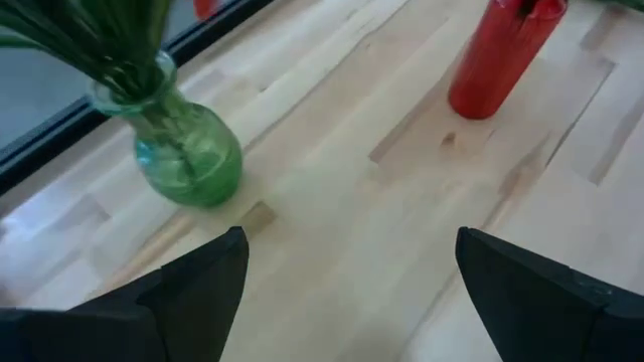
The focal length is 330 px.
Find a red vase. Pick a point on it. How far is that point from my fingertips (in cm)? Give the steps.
Where the fingertips would meet: at (355, 241), depth ≈ 11.0 cm
Red vase: at (510, 35), depth ≈ 24.2 cm
Ahead = object depth - fingertip depth = 24.2 - 11.0 = 13.2 cm
Right of the fingertips ≈ 12.9 cm
Down from the fingertips ≈ -13.0 cm
Total distance = √(ahead² + right² + down²) = √(13.2² + 12.9² + (-13.0)²) = 22.6 cm
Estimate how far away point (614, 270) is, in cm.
25.5
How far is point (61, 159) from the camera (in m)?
0.312
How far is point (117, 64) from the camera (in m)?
0.161
